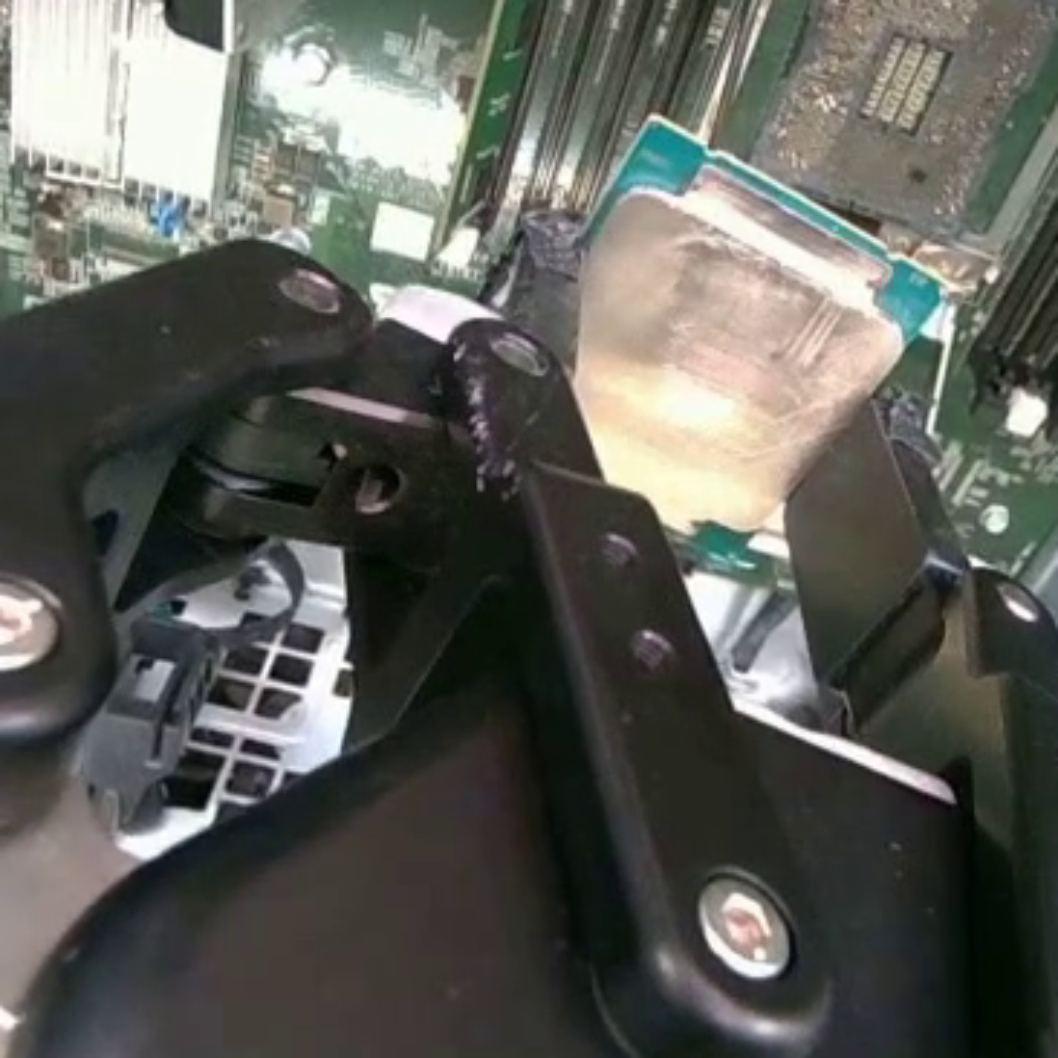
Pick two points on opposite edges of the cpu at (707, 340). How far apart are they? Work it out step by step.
True size ≈ 4.1 cm
Edge pixels: (581, 261), (840, 424)
Apparent size = sqrt((840 - 581)^2 + (424 - 261)^2) = 306 px
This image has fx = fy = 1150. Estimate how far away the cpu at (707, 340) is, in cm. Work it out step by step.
Distance from the camera = focal length * true size / apparent size = 1150 * 4.1 / 306 = 15.4 cm
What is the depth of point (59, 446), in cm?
7.4
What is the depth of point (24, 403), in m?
0.075
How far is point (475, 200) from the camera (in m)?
0.243
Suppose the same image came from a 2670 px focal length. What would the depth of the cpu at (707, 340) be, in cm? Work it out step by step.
Distance from the camera = focal length * true size / apparent size = 2670 * 4.1 / 306 = 35.8 cm
